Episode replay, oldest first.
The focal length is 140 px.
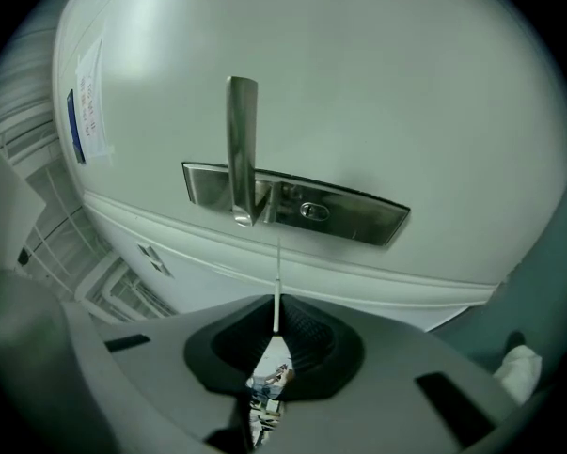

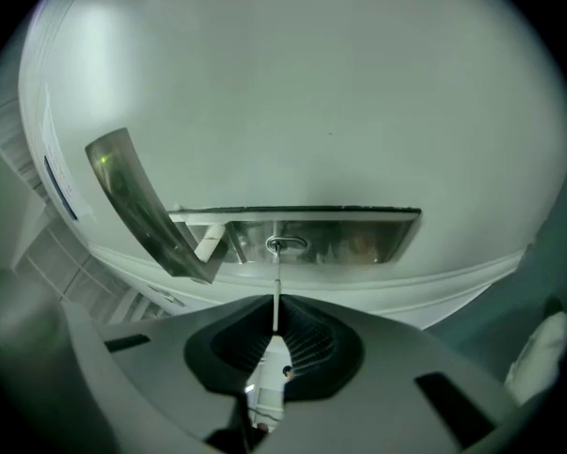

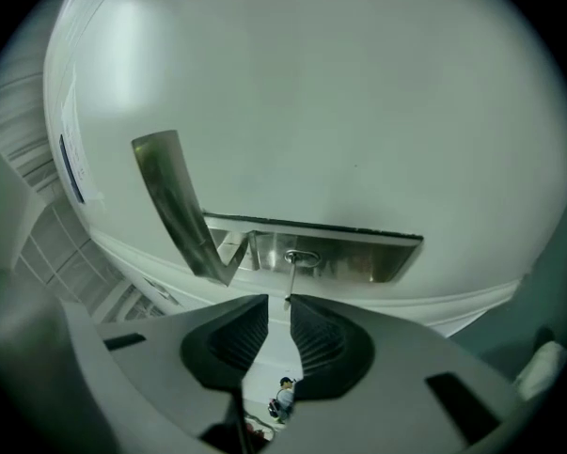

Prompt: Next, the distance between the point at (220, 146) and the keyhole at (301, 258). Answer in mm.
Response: roughly 129 millimetres

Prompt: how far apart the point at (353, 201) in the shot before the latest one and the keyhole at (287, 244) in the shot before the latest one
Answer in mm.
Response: roughly 69 millimetres

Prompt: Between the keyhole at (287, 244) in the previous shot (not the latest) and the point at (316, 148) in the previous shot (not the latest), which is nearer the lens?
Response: the point at (316, 148) in the previous shot (not the latest)

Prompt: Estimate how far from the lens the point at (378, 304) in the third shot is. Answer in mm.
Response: roughly 197 millimetres

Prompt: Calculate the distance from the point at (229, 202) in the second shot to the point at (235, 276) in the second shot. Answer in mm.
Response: roughly 143 millimetres

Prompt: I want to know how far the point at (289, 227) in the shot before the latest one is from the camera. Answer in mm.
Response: roughly 118 millimetres

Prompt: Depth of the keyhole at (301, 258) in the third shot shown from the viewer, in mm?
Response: roughly 144 millimetres

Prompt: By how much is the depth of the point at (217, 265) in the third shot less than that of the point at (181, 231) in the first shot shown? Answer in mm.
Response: 152 millimetres

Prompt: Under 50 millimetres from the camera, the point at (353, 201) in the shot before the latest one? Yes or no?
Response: no

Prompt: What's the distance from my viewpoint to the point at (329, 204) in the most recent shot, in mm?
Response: roughly 116 millimetres

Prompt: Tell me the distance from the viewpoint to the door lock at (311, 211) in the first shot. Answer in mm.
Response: roughly 175 millimetres

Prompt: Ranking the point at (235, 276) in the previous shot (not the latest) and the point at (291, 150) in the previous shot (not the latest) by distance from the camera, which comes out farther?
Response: the point at (235, 276) in the previous shot (not the latest)

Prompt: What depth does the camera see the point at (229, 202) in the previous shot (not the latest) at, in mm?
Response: roughly 120 millimetres

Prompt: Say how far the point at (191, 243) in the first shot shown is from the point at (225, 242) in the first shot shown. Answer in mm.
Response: roughly 91 millimetres

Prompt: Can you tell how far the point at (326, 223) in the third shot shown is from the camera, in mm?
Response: roughly 128 millimetres

